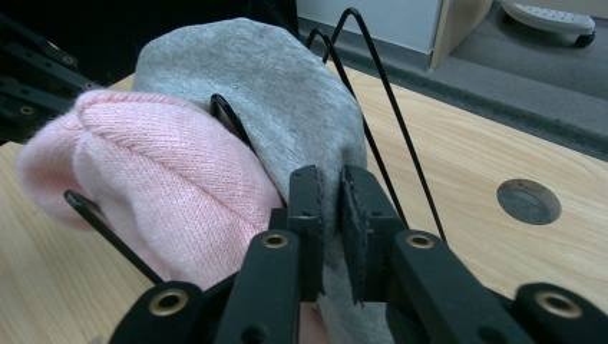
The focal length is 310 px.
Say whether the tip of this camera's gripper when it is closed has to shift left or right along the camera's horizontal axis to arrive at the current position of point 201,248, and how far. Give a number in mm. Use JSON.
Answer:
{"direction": "left", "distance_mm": 42}

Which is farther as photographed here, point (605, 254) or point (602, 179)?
point (602, 179)

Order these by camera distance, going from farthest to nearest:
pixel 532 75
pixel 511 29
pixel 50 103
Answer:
pixel 511 29, pixel 532 75, pixel 50 103

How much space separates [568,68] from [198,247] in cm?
167.0

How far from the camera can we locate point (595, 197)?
0.270 meters

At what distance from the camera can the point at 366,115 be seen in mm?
370

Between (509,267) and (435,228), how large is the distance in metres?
0.060

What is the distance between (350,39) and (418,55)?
14.12 inches

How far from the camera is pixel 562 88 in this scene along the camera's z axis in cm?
119.5

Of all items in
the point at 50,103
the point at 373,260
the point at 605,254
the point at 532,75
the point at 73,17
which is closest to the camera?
the point at 373,260

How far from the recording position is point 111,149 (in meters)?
0.098

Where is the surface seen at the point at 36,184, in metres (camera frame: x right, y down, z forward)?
(-0.104, 0.005, 0.121)

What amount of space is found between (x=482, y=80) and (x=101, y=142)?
58.16 inches

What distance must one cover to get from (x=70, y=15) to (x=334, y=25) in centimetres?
109.6

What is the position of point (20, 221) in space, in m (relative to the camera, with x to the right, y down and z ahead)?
(-0.304, 0.054, 0.333)

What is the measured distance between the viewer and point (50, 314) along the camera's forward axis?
26.2 centimetres

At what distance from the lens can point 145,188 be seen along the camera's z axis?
0.099 meters

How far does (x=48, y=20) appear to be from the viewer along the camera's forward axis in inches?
39.94

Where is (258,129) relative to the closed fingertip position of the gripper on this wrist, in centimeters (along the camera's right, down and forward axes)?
(-2.6, -2.3, 0.9)

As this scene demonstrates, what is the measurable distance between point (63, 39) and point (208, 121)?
4.360ft

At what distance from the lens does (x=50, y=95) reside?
0.573 ft

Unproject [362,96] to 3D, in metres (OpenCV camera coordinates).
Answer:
(0.074, -0.095, 0.393)

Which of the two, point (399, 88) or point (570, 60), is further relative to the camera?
point (570, 60)

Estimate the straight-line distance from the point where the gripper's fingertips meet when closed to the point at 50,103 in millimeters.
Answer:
167

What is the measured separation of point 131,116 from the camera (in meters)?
0.099

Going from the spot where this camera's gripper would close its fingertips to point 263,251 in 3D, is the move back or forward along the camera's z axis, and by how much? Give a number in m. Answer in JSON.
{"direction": "back", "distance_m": 0.047}

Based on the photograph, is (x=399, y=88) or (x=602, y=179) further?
(x=399, y=88)
